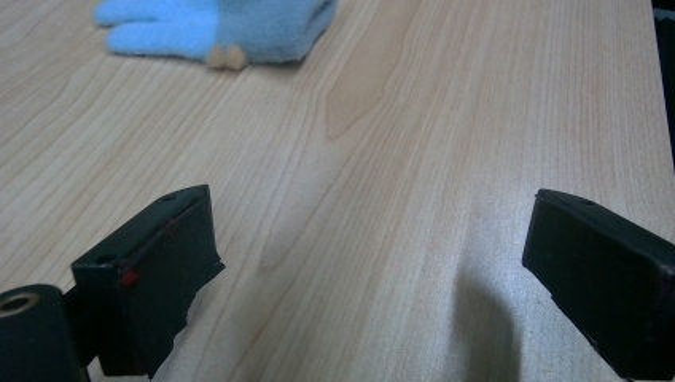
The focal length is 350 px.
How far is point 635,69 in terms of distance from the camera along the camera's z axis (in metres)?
0.16

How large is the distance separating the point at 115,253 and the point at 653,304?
92 millimetres

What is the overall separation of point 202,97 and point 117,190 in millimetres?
54

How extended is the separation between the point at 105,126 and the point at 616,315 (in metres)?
0.18

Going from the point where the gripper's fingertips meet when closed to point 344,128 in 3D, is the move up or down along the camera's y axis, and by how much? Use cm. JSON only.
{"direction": "up", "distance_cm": 3.4}

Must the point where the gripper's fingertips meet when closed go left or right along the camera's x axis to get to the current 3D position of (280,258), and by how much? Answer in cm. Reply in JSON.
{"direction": "left", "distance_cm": 2.8}

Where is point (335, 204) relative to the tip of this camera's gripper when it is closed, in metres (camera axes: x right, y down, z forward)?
(-0.010, -0.003, 0.011)

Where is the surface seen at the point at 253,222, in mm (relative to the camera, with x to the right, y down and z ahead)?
(-29, 11, 121)

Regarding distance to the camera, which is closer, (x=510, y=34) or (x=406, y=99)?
(x=406, y=99)

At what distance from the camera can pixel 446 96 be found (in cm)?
15.2

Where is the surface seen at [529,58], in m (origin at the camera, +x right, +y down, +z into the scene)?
(0.092, -0.064, 0.165)

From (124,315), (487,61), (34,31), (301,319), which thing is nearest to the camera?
(124,315)

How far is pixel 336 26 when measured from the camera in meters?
0.18

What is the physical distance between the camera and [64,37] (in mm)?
181

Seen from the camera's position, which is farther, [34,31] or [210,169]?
[34,31]

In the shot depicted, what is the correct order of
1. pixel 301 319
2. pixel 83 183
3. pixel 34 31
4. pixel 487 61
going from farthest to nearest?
1. pixel 34 31
2. pixel 487 61
3. pixel 83 183
4. pixel 301 319

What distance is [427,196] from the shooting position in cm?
12.5

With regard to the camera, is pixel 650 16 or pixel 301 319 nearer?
pixel 301 319

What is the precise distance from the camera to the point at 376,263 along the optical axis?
0.368 feet

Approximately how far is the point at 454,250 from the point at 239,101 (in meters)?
0.11

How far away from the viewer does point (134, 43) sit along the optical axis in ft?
0.55

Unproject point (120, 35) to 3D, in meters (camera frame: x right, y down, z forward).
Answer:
(-0.108, -0.077, 0.170)

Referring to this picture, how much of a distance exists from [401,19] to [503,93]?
69 mm

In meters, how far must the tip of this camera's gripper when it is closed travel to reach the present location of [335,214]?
0.01

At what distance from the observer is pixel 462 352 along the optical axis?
0.10 m

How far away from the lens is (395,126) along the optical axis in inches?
5.63

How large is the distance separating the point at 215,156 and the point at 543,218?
0.372ft
